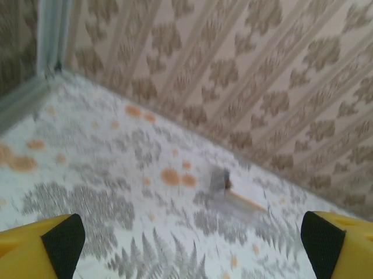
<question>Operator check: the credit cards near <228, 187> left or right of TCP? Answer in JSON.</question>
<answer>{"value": "right"}</answer>
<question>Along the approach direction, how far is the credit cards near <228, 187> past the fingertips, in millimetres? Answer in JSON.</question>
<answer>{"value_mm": 266}</answer>
